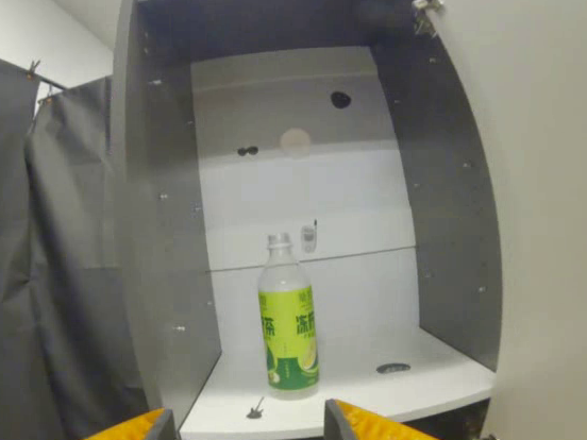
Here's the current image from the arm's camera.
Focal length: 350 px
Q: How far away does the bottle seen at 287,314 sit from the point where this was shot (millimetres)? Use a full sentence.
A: The estimated depth of the bottle seen at 287,314 from the camera is 381 mm.
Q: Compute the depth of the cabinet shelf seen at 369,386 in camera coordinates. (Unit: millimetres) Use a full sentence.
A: From where the picture was taken, the cabinet shelf seen at 369,386 is about 392 mm away.
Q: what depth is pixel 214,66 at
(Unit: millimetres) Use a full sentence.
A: Pixel 214,66 is at a depth of 639 mm.
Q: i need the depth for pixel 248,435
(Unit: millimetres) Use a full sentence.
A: Relative to the camera, pixel 248,435 sits at a depth of 302 mm.
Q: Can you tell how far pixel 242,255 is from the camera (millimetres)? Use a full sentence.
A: In camera coordinates, pixel 242,255 has a depth of 611 mm.
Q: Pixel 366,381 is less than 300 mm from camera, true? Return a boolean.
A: false
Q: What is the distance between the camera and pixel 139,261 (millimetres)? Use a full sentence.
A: Relative to the camera, pixel 139,261 sits at a depth of 293 mm.
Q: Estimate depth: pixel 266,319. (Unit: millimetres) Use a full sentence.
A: Pixel 266,319 is at a depth of 389 mm.
